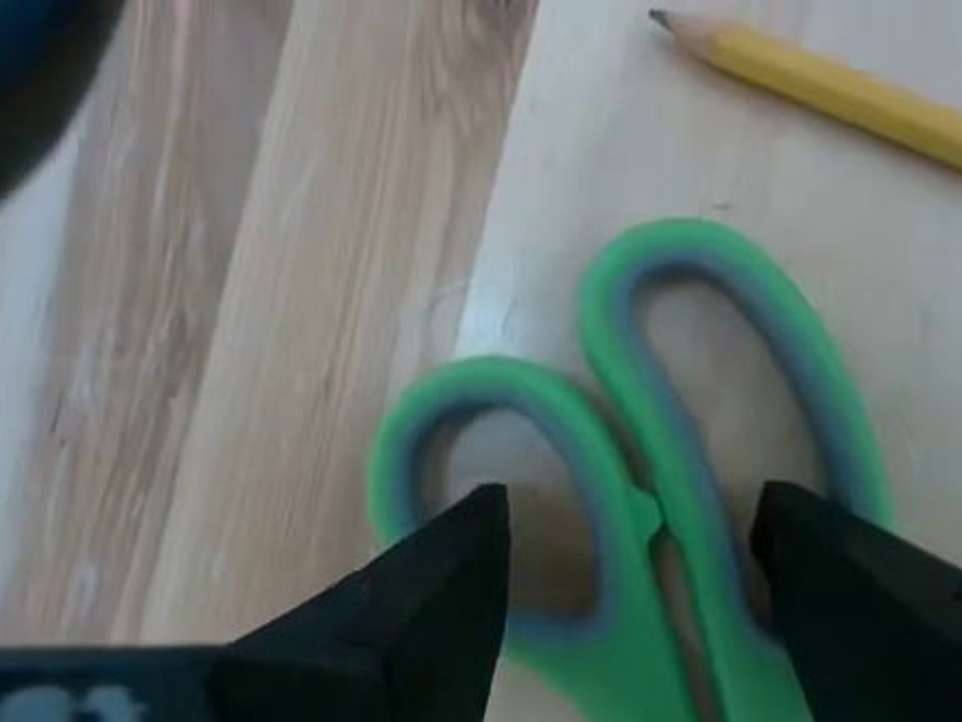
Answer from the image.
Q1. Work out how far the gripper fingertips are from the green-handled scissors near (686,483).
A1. 0.01 meters

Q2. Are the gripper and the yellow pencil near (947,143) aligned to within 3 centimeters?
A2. no

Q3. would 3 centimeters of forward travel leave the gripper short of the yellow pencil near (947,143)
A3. no

